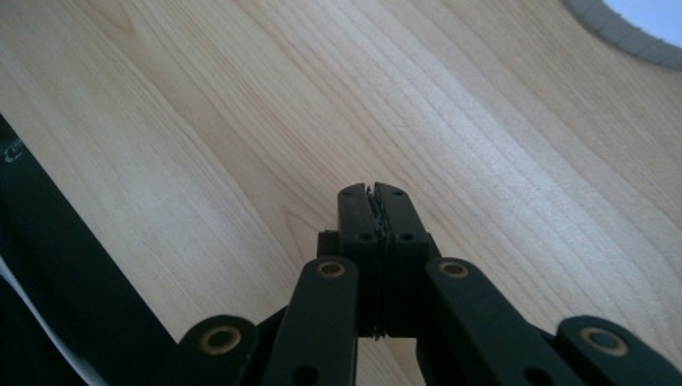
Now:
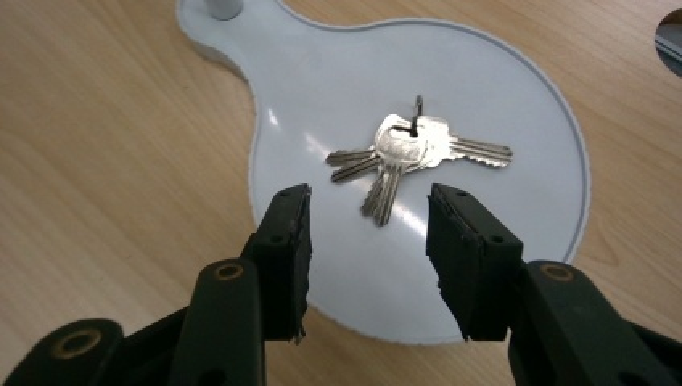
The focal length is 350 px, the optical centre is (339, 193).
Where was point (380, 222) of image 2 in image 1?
out of view
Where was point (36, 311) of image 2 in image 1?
[286, 17]
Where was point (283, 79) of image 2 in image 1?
out of view
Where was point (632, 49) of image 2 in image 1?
out of view
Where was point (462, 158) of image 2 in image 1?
out of view
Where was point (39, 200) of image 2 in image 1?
out of view
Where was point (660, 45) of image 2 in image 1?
out of view
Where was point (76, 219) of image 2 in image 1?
out of view
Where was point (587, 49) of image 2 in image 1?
out of view
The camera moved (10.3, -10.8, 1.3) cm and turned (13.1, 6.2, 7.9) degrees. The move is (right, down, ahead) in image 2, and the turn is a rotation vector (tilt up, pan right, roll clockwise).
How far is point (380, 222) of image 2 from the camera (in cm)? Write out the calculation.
Match in image 1: out of view, so can't triangulate
Depth by eye ≈ 17.0 cm
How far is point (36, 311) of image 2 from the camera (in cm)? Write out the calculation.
Match in image 1: (286, 17)
Lens distortion: small
Without the rotation = (286, 17) rotated by (-13.1, -6.2, -7.9) degrees = (235, 116)
Shift in x = 235 - 36 = 199 px
Pixels from centre = 235 - 339 = -104 px
Depth = (focal length * move right - pixels from centre * move ahead) / shift = (350 * 10.3 - (-104) * 1.3) / 199 = (3605 - (-135.2)) / 199 = 3740.2 / 199 = 18.8 cm
